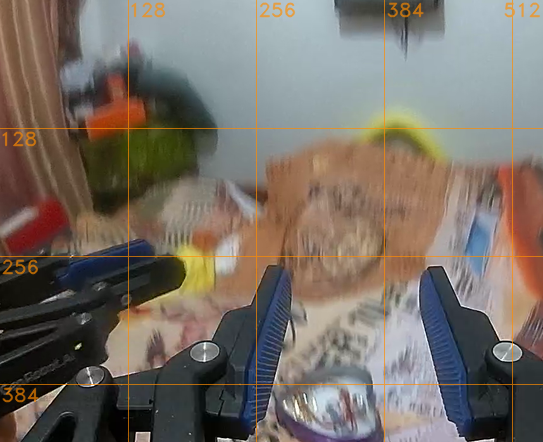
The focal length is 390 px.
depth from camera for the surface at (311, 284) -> 2.3 feet
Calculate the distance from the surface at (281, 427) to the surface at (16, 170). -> 6.1 feet
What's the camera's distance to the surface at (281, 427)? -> 1.2 feet
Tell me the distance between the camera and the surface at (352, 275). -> 2.2 feet
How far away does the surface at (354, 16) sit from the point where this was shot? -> 4.4 feet
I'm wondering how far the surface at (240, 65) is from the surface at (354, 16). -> 1.9 feet
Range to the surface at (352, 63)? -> 4.7 feet
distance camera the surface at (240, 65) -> 5.5 feet
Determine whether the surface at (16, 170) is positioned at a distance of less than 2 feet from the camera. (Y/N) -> N
